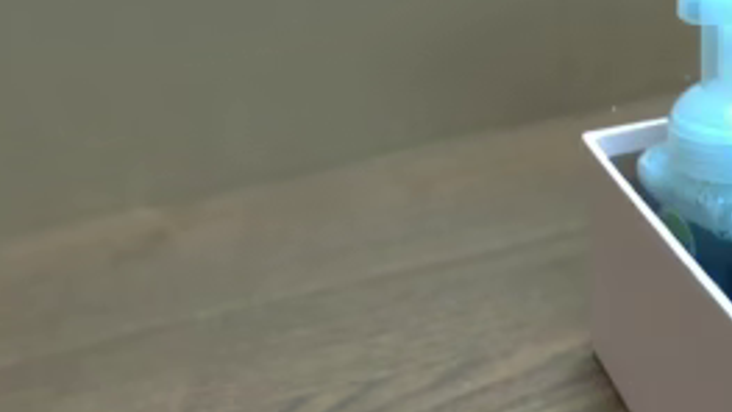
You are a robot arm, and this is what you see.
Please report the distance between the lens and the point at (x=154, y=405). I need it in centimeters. Approximately 41.1 centimeters
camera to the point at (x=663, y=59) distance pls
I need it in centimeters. Approximately 63.0 centimeters
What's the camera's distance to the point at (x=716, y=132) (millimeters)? Approximately 274 millimeters
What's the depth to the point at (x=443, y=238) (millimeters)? Approximately 505 millimeters
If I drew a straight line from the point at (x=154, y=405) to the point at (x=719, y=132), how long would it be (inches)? Approximately 10.7 inches
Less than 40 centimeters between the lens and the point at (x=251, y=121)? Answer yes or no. No
